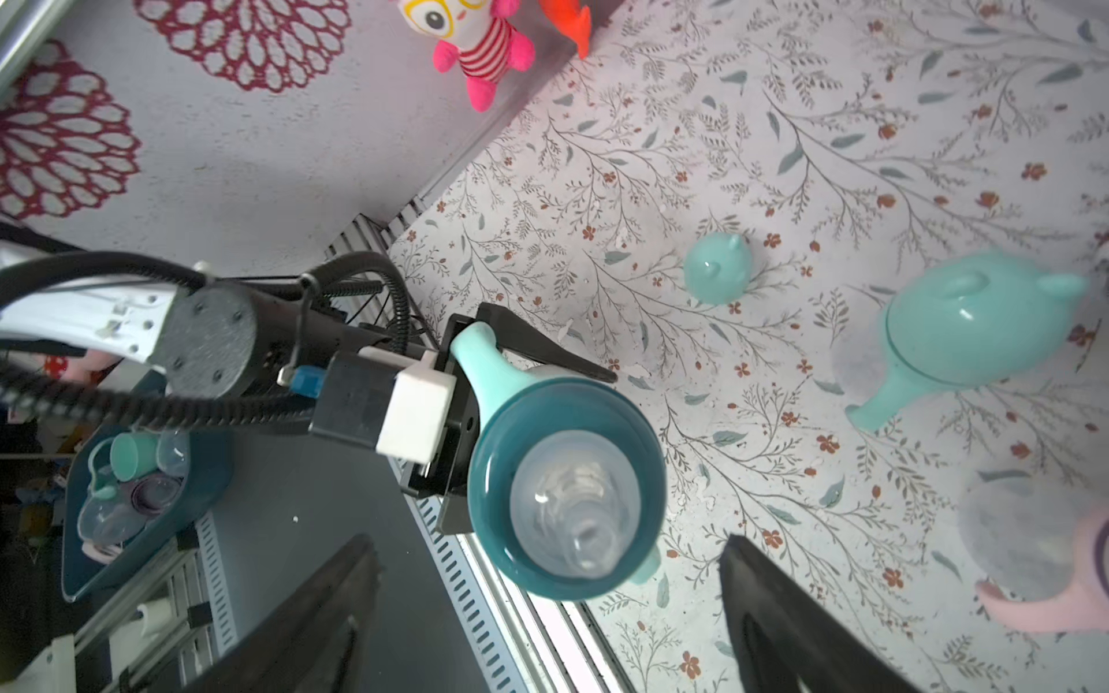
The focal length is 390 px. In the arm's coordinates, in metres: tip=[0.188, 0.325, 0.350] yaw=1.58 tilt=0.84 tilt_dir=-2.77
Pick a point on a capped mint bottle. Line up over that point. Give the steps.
Capped mint bottle: at (973, 335)
Spot straight below the gripper: (674, 496)
Error right in the image ≈ 0.175 m
Error up in the image ≈ 0.086 m
Image right, in the arm's axes = (cos(yaw), sin(yaw)) = (cos(1.58), sin(1.58)) = (-0.009, 1.000)
Image up, in the arm's axes = (-sin(yaw), cos(yaw)) = (-1.000, -0.009)
Move = error right * image right + error up * image up = 0.175 * (-0.009, 1.000) + 0.086 * (-1.000, -0.009) = (-0.088, 0.174) m
Goal = tip + move = (0.188, 0.325) + (-0.088, 0.174) = (0.100, 0.499) m
Distance to move = sqrt((-0.088)^2 + 0.174^2) = 0.195 m
Lined up before moving (within 0.02 m)? 0.195 >= 0.02, so no
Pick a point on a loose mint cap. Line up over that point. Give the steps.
Loose mint cap: at (717, 267)
Spot straight below the gripper: (674, 496)
Error right in the image ≈ 0.062 m
Error up in the image ≈ 0.202 m
Image right, in the arm's axes = (cos(yaw), sin(yaw)) = (cos(1.58), sin(1.58)) = (-0.009, 1.000)
Image up, in the arm's axes = (-sin(yaw), cos(yaw)) = (-1.000, -0.009)
Move = error right * image right + error up * image up = 0.062 * (-0.009, 1.000) + 0.202 * (-1.000, -0.009) = (-0.203, 0.060) m
Goal = tip + move = (0.188, 0.325) + (-0.203, 0.060) = (-0.015, 0.385) m
Distance to move = sqrt((-0.203)^2 + 0.060^2) = 0.212 m
Lined up before moving (within 0.02 m)? 0.212 >= 0.02, so no
